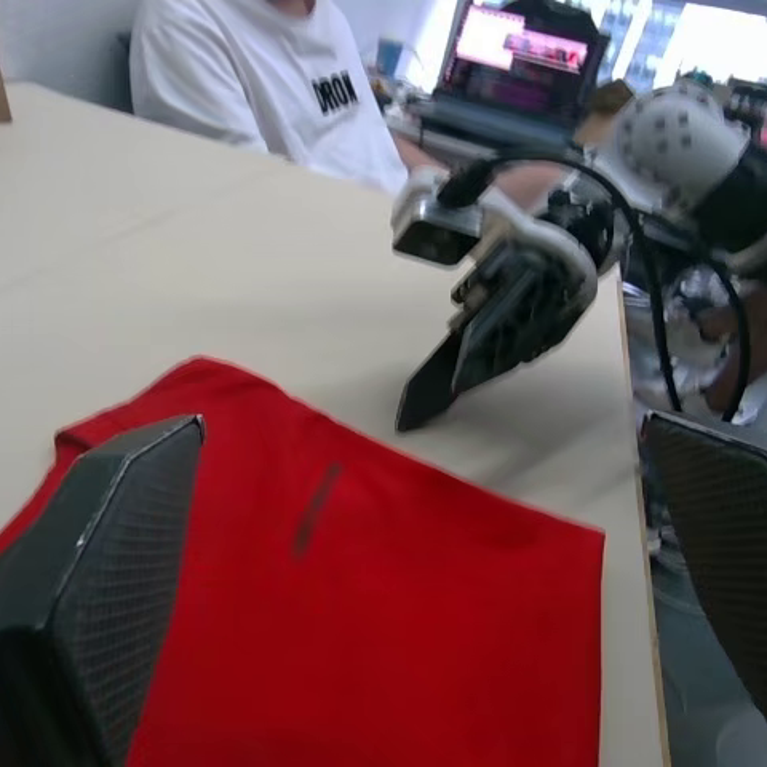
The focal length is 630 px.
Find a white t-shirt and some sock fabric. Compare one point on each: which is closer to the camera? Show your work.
White t-shirt: pixel (238, 72), depth ~ 87.8 cm
Sock fabric: pixel (389, 574), depth ~ 24.7 cm
Depths: 24.7 < 87.8
Closer: sock fabric
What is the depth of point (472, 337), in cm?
30.7
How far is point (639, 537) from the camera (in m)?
0.30
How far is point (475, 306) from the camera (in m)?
0.32
